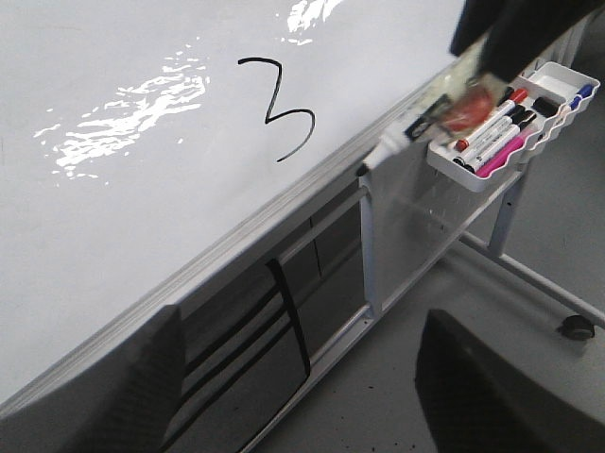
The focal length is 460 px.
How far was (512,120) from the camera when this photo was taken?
1.982 ft

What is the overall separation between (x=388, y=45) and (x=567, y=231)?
3.682ft

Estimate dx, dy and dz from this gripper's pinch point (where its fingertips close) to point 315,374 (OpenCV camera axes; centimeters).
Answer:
(1.8, 21.1, 56.9)

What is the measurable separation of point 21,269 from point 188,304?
0.356ft

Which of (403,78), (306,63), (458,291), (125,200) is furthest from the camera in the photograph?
(458,291)

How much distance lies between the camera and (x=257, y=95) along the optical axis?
350 mm

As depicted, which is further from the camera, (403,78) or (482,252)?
(482,252)

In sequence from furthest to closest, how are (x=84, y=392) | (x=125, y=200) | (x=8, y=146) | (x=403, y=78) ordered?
(x=403, y=78)
(x=125, y=200)
(x=8, y=146)
(x=84, y=392)

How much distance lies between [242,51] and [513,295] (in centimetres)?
108.5

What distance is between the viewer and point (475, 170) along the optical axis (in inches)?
21.82

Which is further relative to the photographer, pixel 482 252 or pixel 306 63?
pixel 482 252

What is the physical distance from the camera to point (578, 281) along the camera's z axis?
1197 mm

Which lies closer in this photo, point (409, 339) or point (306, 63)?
point (306, 63)

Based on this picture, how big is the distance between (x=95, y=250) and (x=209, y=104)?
12.5 centimetres

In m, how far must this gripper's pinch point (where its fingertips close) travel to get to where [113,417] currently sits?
0.052

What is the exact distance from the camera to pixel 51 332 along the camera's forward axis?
0.289 metres

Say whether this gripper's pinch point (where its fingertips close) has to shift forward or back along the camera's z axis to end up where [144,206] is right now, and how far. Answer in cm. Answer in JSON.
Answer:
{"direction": "forward", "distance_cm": 19.7}

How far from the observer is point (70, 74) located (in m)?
0.289

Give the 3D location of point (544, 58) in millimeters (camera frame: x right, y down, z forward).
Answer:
(372, -229, 725)

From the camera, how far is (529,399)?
7.5cm

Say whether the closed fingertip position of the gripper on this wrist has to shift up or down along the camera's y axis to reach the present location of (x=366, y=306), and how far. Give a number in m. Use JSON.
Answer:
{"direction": "down", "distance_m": 0.119}

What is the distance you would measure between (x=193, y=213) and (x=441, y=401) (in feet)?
0.848

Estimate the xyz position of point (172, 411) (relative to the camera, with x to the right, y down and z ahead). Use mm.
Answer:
(-29, 45, 104)

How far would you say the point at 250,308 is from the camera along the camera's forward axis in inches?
18.09

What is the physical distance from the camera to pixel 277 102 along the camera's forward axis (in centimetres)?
35.8

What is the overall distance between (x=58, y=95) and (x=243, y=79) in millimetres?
122

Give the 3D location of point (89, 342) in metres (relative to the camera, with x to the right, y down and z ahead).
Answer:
(-0.137, 0.086, 0.301)
